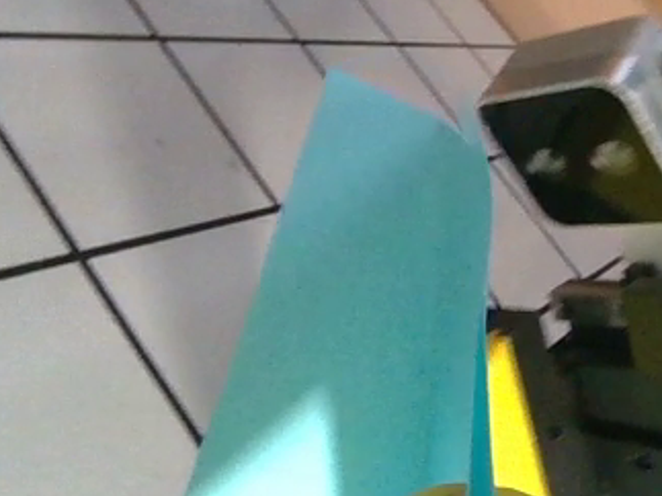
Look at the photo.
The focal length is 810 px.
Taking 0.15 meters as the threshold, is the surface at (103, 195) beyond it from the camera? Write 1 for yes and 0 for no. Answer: 1
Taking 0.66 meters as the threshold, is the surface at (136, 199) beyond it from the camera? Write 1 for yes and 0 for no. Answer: 0
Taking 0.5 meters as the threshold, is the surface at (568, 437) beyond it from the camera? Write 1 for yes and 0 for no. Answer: 0
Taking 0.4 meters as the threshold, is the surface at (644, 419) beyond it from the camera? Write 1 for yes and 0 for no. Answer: 0
